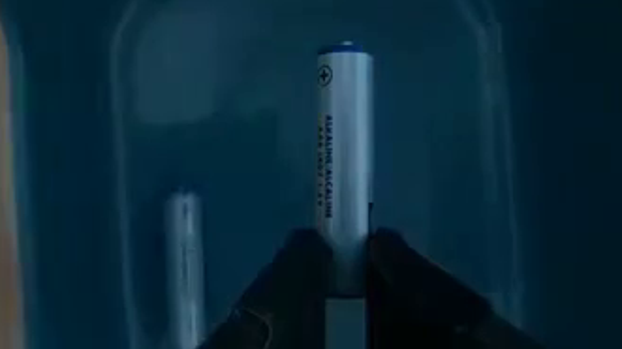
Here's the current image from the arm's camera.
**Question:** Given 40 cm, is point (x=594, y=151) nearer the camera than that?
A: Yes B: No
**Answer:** A

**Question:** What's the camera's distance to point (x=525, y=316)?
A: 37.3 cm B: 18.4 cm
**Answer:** B

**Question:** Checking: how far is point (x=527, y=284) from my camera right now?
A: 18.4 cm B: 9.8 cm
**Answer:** A

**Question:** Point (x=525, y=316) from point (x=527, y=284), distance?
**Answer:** 0.9 cm

